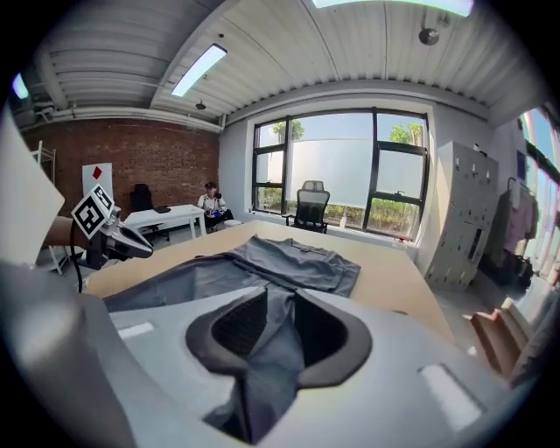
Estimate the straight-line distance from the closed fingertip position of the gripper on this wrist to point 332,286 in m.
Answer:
0.270

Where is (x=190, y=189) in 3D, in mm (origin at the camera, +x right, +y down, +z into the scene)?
(-2286, -879, 2865)

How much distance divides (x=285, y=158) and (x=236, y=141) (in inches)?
55.51

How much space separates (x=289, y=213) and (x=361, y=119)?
7.662 ft

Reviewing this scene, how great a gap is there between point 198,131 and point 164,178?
1441mm

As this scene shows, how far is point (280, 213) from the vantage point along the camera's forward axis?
2.974 m

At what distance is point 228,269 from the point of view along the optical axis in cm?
38.7

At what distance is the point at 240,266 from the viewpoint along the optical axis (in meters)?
0.403

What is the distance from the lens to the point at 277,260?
18.18 inches

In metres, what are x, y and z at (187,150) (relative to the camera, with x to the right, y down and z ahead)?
(-2.269, -1.803, 2.540)

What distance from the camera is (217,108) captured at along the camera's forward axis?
2278mm

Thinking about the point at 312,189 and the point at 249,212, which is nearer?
the point at 312,189

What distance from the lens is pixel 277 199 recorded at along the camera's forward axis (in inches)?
117.46

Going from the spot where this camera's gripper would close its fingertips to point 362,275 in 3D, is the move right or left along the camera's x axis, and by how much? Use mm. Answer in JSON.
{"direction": "right", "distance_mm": 280}

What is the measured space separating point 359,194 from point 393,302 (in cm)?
222.8

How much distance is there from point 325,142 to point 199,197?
3.262 meters

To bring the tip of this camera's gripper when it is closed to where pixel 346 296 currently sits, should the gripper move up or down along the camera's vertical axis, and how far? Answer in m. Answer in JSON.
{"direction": "down", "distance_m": 0.127}

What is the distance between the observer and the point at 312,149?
7.649 feet

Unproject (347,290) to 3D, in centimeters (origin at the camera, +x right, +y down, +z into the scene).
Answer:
(17.5, 17.5, 30.3)

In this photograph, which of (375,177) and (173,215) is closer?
(173,215)

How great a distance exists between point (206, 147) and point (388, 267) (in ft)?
13.500

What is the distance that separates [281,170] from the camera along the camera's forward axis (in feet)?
9.112

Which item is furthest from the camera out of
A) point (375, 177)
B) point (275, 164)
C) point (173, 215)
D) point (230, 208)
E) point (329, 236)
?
point (230, 208)

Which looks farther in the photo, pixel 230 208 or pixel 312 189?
pixel 230 208

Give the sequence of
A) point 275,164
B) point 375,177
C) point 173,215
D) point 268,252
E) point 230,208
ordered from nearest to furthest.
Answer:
point 268,252, point 173,215, point 375,177, point 275,164, point 230,208

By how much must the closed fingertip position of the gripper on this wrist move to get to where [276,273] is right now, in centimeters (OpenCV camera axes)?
(-0.8, 8.6, 25.3)

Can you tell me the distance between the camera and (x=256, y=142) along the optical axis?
2.890 metres
